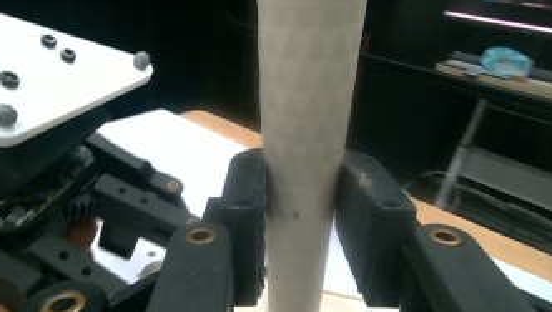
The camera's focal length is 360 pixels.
What's the z-distance of point (x=376, y=108) from the camera? Answer: Looks like 1.930m.
What's the z-distance of point (x=80, y=125) from the camera? Answer: Looks like 0.149m.
What's the z-distance of point (x=456, y=95) from the camera? Answer: Looks like 1.616m.
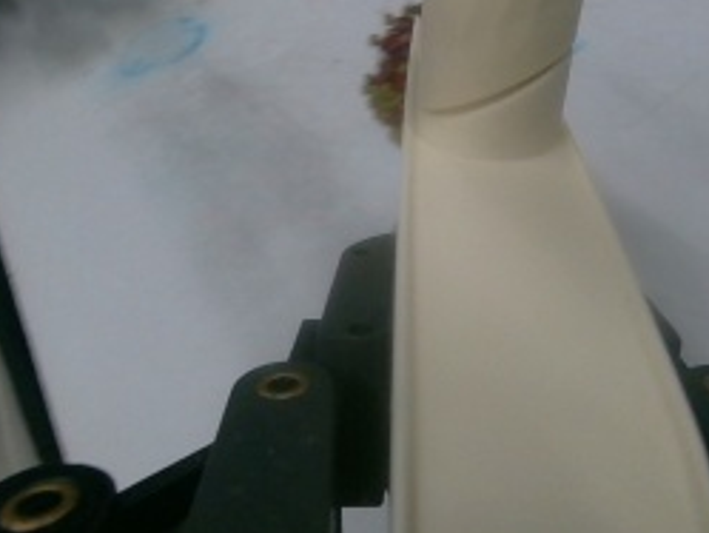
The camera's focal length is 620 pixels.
What's the z-distance of point (x=365, y=200) from the camera? Answer: Looks like 0.221m.
What's the z-distance of point (x=146, y=391) from the camera? Answer: Looks like 0.206m.
What's the z-distance of point (x=579, y=47) from the camera? Answer: Looks like 0.232m.
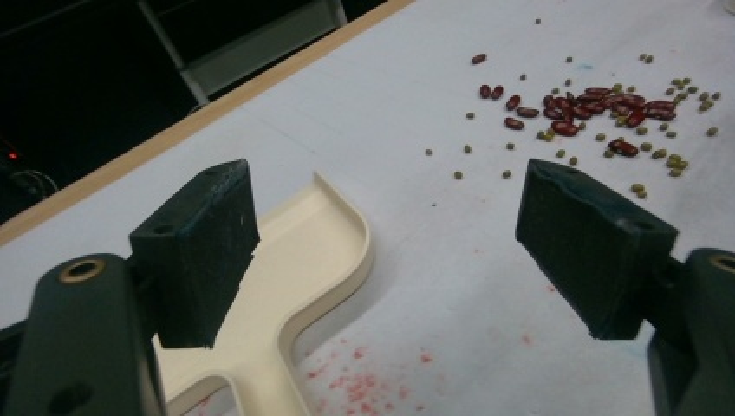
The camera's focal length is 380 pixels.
What's the z-distance of point (x=479, y=292) from the camera? Answer: Looks like 0.188m.
What's the z-distance of point (x=250, y=328) from the camera? Answer: Looks like 0.206m.
What's the z-distance of point (x=198, y=231) from the camera? Answer: Looks like 0.077m.
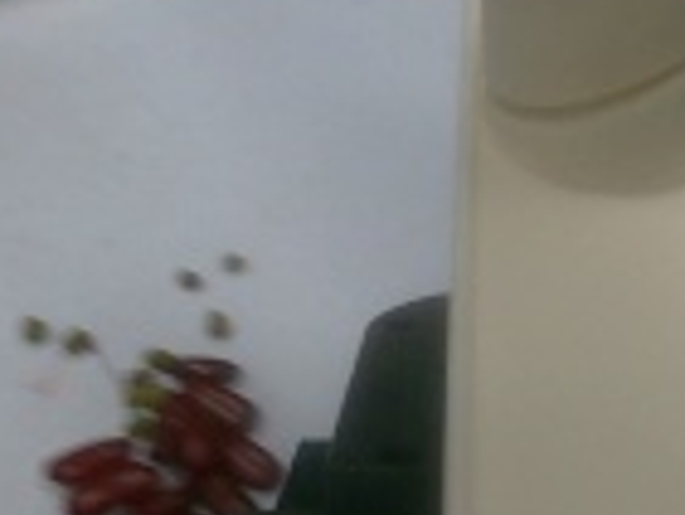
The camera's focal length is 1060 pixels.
What's the z-distance of point (x=293, y=85) from the camera? Answer: Looks like 0.300m.
What's the z-distance of point (x=279, y=89) from the camera? Answer: Looks like 0.299m.
What's the z-distance of point (x=425, y=444) from the camera? Answer: Looks like 0.086m.
